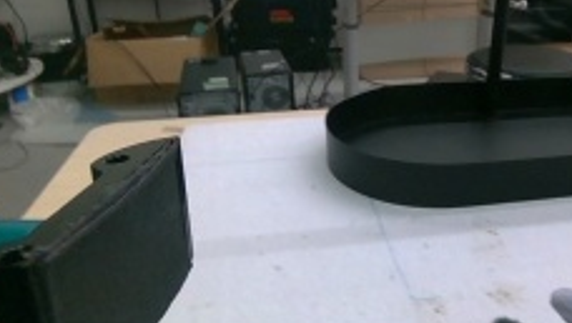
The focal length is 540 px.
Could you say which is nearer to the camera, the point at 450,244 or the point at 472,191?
the point at 450,244

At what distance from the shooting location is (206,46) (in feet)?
8.316

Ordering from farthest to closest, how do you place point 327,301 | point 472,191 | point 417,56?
point 417,56 → point 472,191 → point 327,301

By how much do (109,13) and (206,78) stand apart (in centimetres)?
176.6

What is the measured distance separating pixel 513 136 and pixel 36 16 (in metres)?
3.151

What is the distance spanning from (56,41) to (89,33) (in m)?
0.206

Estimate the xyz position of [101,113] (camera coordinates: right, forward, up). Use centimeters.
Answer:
(-77.6, 248.1, 20.9)

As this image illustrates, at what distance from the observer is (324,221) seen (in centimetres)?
32.3

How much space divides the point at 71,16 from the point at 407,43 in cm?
175.4

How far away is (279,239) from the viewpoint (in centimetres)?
30.8

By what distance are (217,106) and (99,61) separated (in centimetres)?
115.7

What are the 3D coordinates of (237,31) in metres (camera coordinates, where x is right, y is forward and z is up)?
(-0.244, 2.864, 0.678)

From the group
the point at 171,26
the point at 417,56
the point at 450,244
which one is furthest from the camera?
the point at 171,26

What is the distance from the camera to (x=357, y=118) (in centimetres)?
43.8

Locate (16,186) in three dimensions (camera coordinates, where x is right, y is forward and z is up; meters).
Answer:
(-0.861, 1.927, -0.078)

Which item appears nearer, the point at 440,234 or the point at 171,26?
the point at 440,234

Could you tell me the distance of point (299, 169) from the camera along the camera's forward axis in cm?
38.9

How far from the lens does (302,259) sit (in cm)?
29.0

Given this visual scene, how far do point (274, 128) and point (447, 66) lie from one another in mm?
2176

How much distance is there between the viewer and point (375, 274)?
272 millimetres

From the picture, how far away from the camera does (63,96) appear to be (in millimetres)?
2764

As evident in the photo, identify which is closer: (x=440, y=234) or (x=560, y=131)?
(x=440, y=234)

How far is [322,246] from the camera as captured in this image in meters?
0.298
